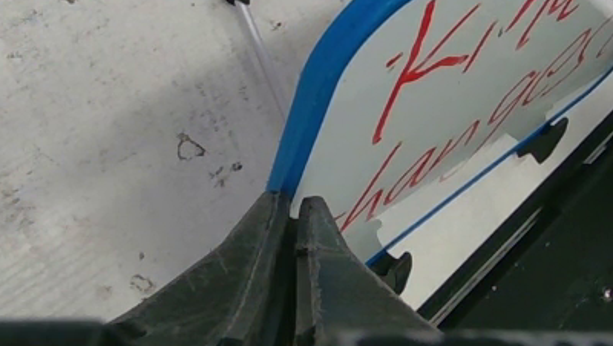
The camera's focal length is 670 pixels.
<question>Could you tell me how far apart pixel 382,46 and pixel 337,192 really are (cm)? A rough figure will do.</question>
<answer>7 centimeters</answer>
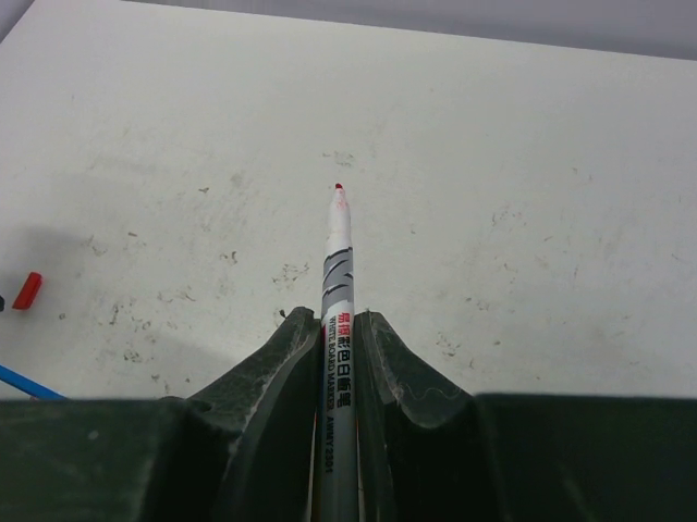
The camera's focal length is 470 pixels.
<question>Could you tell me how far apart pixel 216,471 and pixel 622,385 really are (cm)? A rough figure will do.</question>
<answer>41 centimeters</answer>
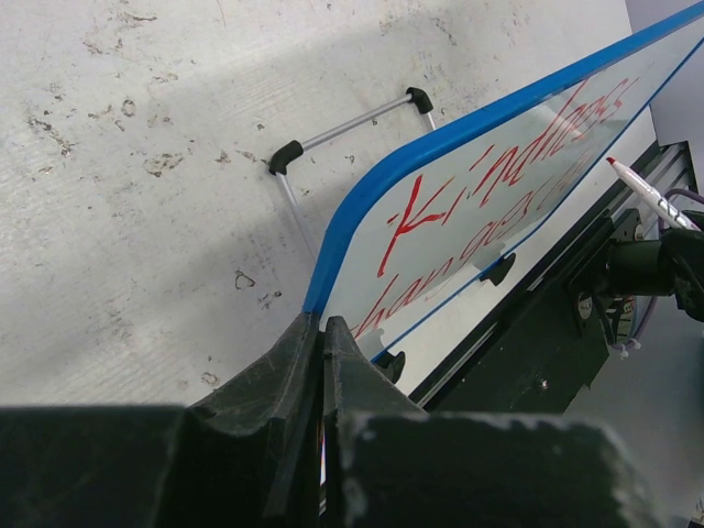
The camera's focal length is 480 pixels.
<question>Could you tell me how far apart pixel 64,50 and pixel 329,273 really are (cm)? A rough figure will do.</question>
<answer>19 centimeters</answer>
